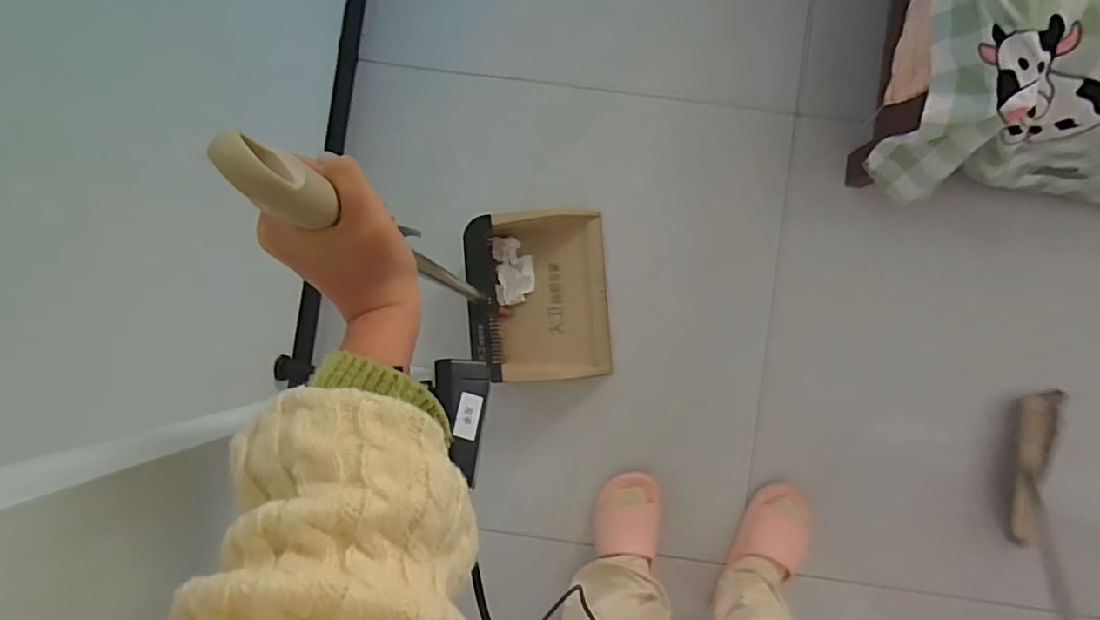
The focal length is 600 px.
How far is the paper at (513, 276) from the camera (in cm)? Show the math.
Opposite edges: (510, 236), (517, 304)
Physical span ≈ 12.1 cm
Span in the image = √((517 - 510)² + (304 - 236)²) = 68 px
Distance from the camera = focal length × physical span / span in the image = 600 × 12.1 / 68 = 106.8 cm
